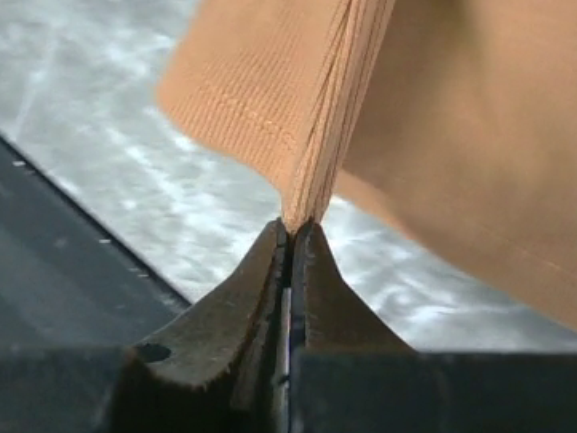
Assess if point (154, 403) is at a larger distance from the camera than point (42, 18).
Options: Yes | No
No
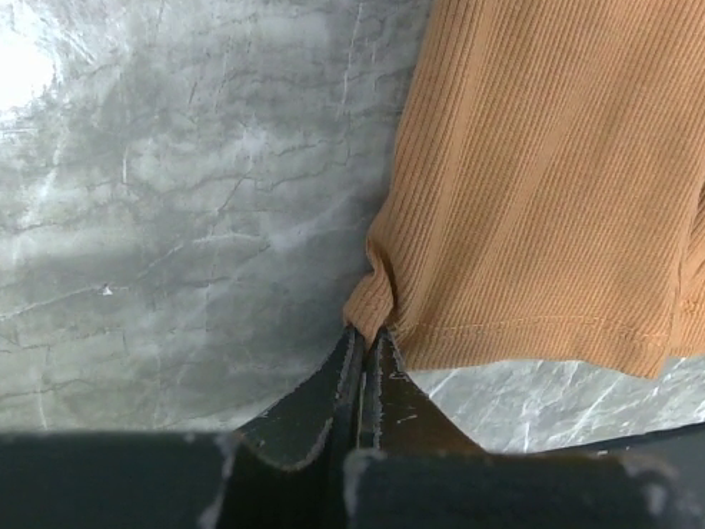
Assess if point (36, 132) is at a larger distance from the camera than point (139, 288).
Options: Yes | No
No
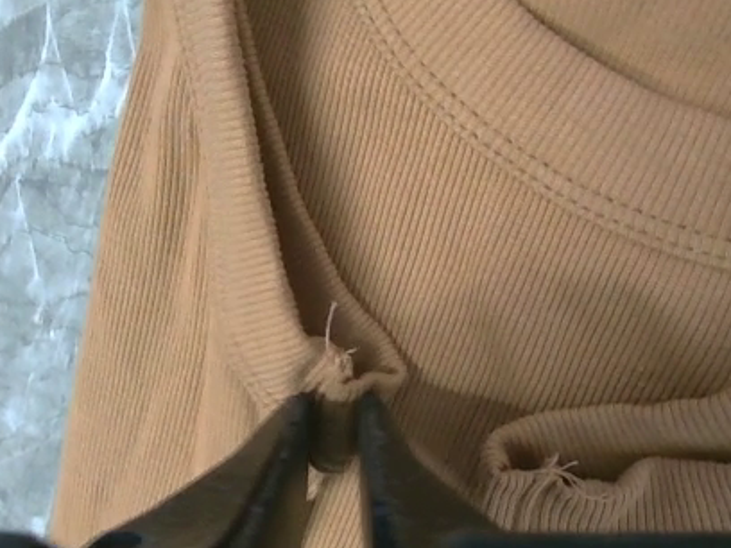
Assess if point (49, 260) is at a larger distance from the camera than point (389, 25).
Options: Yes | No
Yes
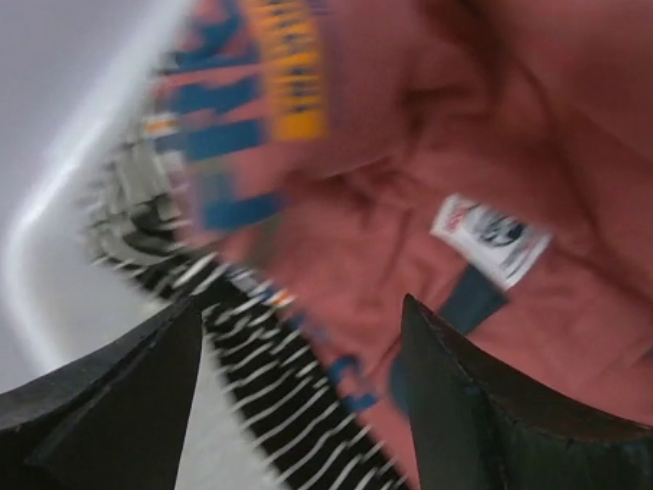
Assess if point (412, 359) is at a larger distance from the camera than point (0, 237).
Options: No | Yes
No
